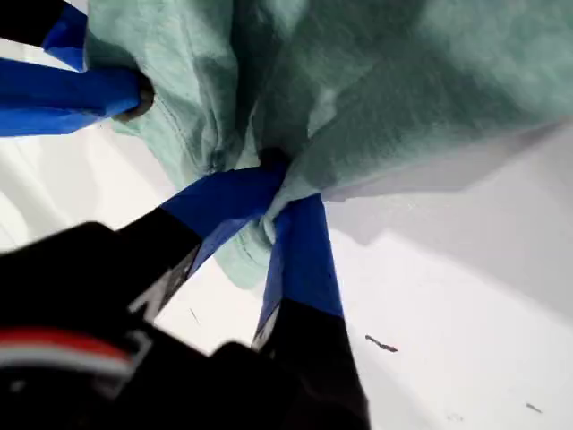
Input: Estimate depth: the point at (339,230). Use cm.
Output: 15.1 centimeters
